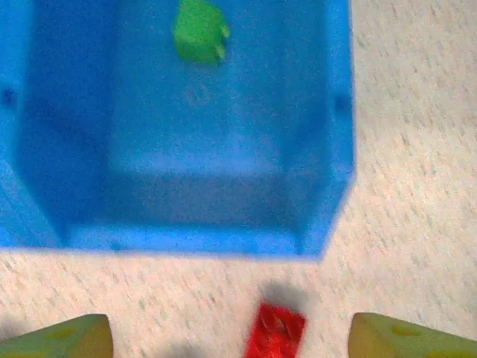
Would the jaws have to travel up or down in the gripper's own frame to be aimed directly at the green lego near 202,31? Up
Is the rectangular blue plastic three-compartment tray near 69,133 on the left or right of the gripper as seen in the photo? Left
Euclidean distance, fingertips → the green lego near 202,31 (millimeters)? 212 mm
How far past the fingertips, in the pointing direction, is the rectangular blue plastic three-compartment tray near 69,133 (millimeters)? 130 mm
